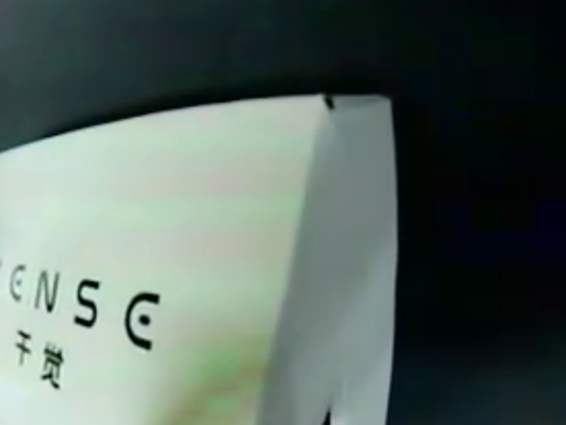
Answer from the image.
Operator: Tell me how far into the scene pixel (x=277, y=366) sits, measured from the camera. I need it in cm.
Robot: approx. 8.8 centimeters
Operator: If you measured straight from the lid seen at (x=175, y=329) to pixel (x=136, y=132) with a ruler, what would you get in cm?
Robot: approx. 6.1 centimeters
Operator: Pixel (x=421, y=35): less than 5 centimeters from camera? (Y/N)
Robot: N
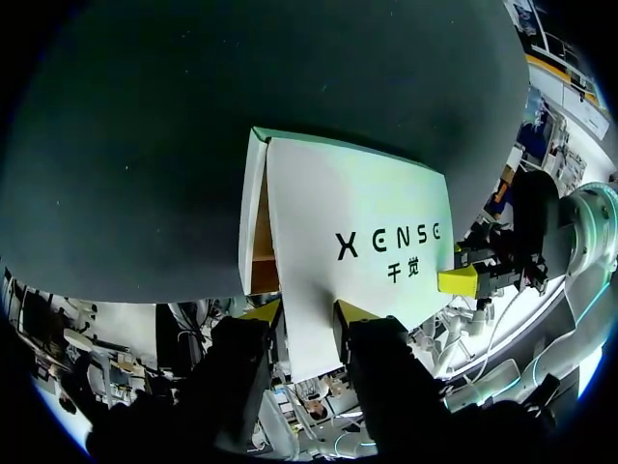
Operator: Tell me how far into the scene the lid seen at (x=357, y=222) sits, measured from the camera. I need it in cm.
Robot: approx. 11.3 centimeters
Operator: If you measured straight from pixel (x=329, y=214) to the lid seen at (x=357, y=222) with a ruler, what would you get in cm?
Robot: approx. 1.9 centimeters
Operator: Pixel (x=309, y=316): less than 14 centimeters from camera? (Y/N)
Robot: Y
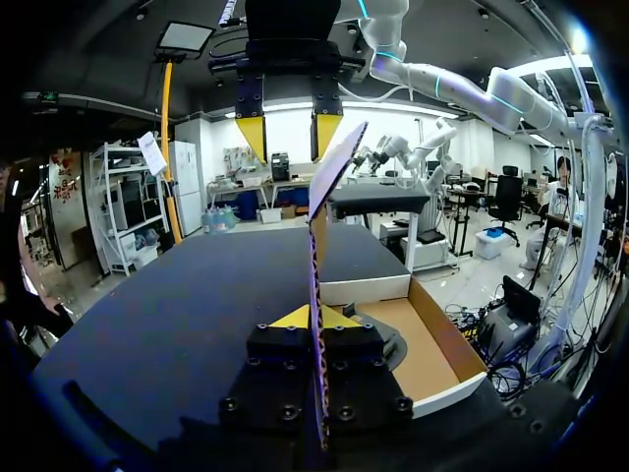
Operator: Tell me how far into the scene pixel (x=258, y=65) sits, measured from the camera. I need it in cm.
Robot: approx. 12.4 centimeters
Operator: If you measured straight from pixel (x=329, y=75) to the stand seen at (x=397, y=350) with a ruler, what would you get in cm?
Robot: approx. 27.8 centimeters
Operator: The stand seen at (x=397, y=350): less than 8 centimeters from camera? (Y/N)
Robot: N
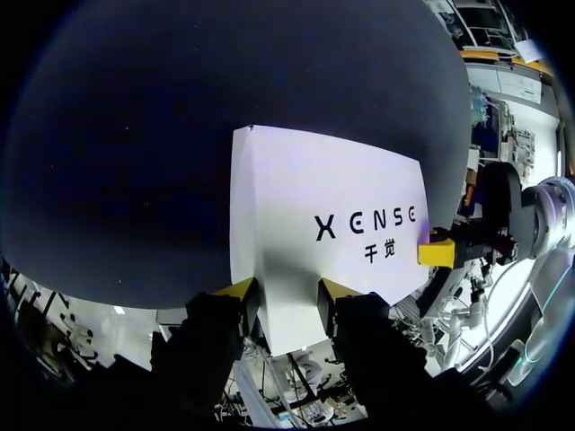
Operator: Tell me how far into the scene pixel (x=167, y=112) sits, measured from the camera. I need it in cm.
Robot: approx. 10.6 centimeters
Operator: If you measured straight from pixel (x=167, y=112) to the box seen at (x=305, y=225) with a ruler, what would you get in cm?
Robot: approx. 12.8 centimeters
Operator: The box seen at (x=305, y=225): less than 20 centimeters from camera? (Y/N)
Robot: Y
